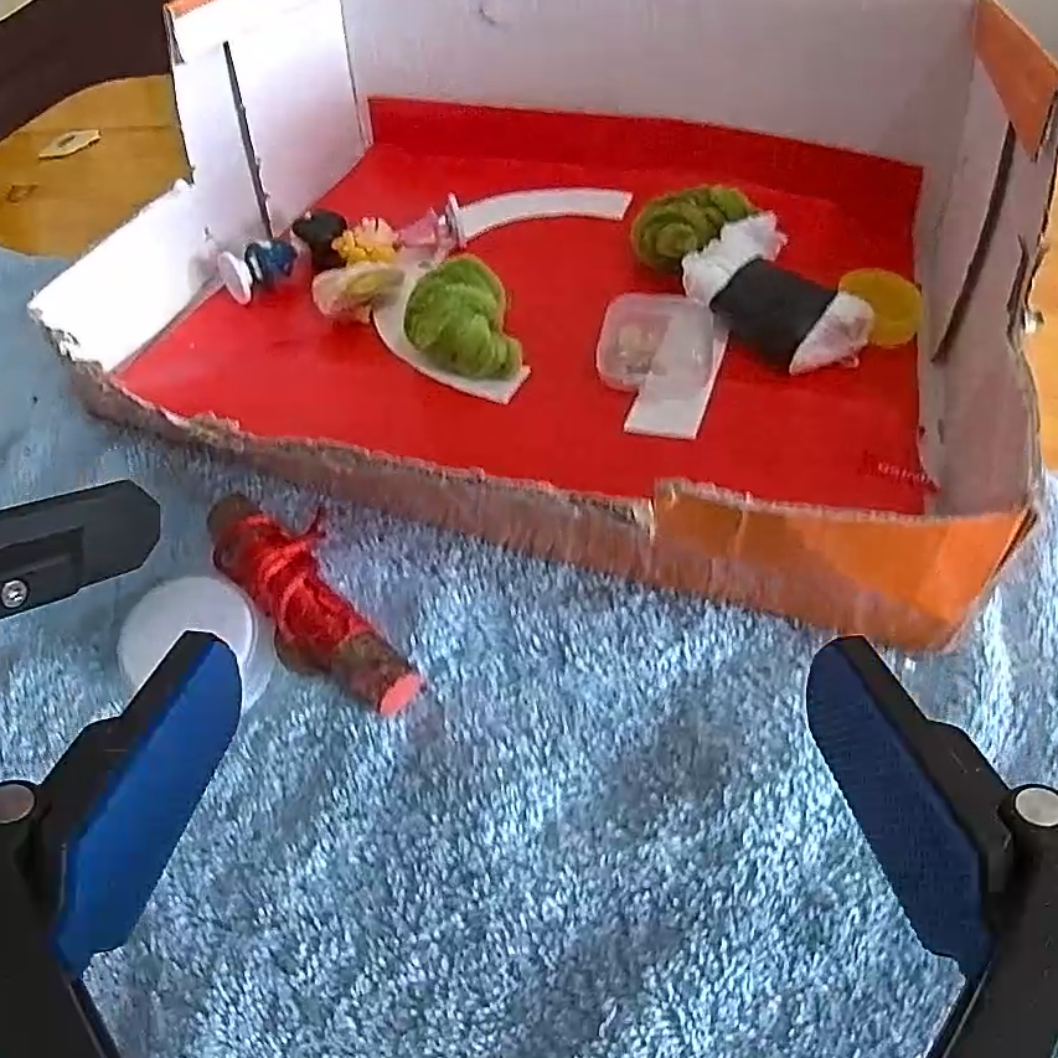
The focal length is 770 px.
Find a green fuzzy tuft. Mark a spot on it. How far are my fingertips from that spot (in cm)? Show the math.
Where the fingertips would meet: pixel (525, 644), depth ≈ 12.9 cm
Green fuzzy tuft: pixel (459, 304), depth ≈ 22.3 cm
Ahead = object depth − fingertip depth = 22.3 − 12.9 = 9.4 cm
Right of the fingertips ≈ -1.9 cm
Down from the fingertips ≈ -7.4 cm
Distance = √(ahead² + right² + down²) = √(9.4² + (-1.9)² + (-7.4)²) = 12.1 cm
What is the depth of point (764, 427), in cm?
20.9
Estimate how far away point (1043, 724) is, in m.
0.141
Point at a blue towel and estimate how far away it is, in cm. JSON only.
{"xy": [562, 954], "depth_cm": 12.3}
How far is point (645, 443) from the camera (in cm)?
20.8
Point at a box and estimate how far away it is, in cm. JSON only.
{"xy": [858, 92], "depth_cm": 25.8}
